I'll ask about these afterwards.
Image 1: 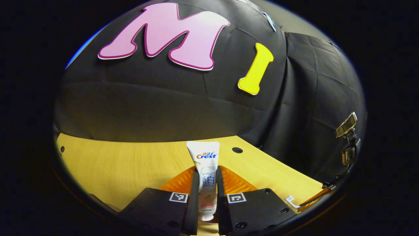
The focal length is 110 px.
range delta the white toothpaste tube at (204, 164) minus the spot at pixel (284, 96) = -479 mm
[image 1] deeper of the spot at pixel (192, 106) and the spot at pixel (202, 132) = the spot at pixel (202, 132)
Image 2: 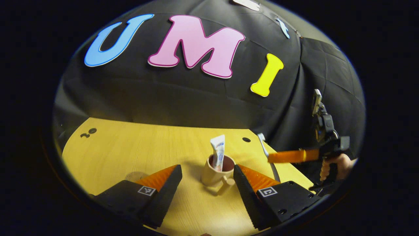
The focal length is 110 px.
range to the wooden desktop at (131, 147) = 298 mm
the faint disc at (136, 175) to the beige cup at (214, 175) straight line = 230 mm
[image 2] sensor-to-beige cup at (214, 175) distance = 215 mm
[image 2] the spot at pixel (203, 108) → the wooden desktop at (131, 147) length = 371 mm
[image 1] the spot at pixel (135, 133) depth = 290 mm
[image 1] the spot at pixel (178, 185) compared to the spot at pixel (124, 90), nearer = the spot at pixel (178, 185)
